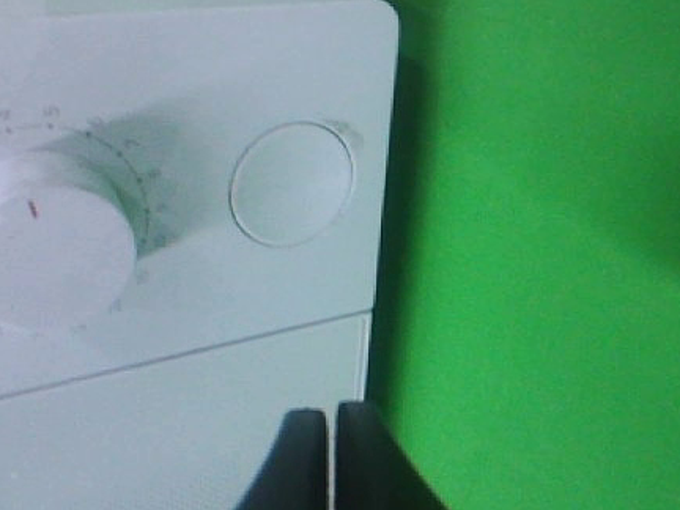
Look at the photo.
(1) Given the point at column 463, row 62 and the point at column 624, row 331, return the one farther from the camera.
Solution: the point at column 463, row 62
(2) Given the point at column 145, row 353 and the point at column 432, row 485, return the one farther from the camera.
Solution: the point at column 432, row 485
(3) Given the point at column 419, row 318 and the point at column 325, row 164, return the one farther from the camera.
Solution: the point at column 419, row 318
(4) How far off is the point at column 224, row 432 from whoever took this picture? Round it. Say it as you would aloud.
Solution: twenty-four centimetres
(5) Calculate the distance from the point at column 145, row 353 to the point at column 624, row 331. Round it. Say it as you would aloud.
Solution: twelve centimetres
